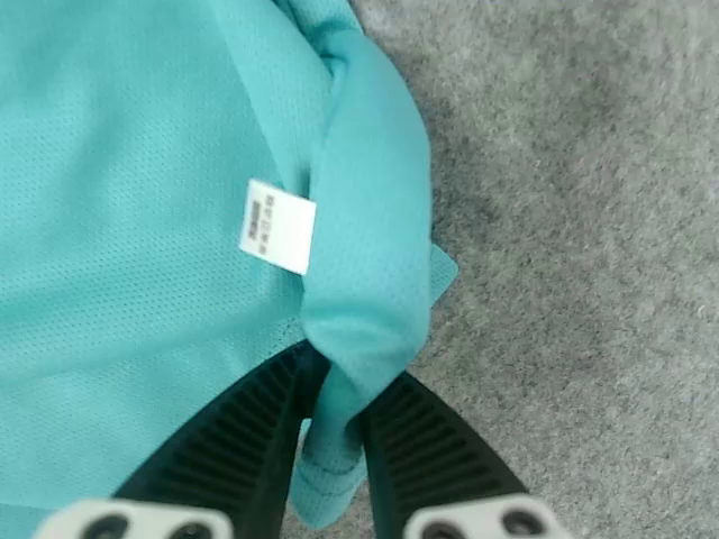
> Please tell me whether the spot at pixel (583, 261) or the spot at pixel (421, 439) is farther from the camera.
[1] the spot at pixel (583, 261) [2] the spot at pixel (421, 439)
1
> How far does the spot at pixel (23, 234) lie from the point of view of this shot?
[1] 12.3 cm [2] 23.4 cm [3] 6.5 cm [4] 44.7 cm
1
> The spot at pixel (27, 204) is how far from the camera?
[1] 12.2 cm [2] 8.3 cm [3] 17.9 cm
1
> Camera-to-spot at pixel (133, 410) range?
[1] 27.6 cm [2] 106.3 cm [3] 54.1 cm [4] 14.1 cm
4
> How far is the spot at pixel (133, 410) away from the spot at pixel (583, 261)?
[1] 15.1 cm [2] 25.9 cm
1
> What's the z-distance of the spot at pixel (85, 332) from the camera?
[1] 19.6 cm [2] 12.9 cm
2
